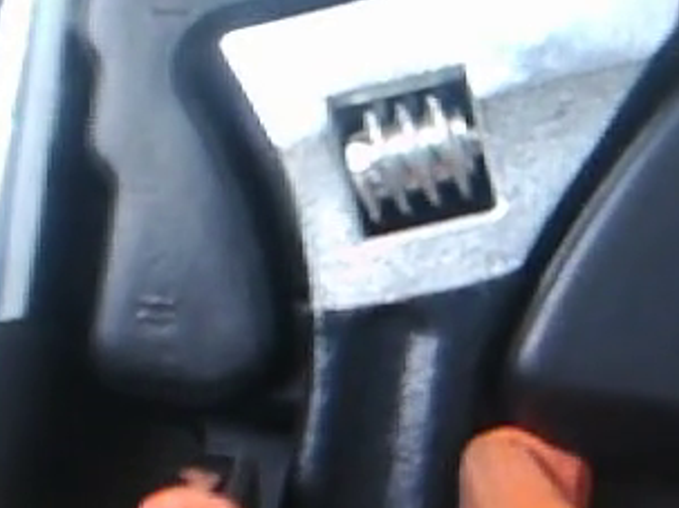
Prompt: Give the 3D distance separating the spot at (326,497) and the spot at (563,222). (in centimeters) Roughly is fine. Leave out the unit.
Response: 4

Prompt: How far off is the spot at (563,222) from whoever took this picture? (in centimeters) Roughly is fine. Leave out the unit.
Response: 12

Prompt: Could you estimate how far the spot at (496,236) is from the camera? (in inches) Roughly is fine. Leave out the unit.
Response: 5

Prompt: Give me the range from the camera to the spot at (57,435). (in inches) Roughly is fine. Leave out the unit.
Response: 5

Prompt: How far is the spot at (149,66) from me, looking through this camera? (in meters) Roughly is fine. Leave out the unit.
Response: 0.13

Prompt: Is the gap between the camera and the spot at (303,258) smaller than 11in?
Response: yes

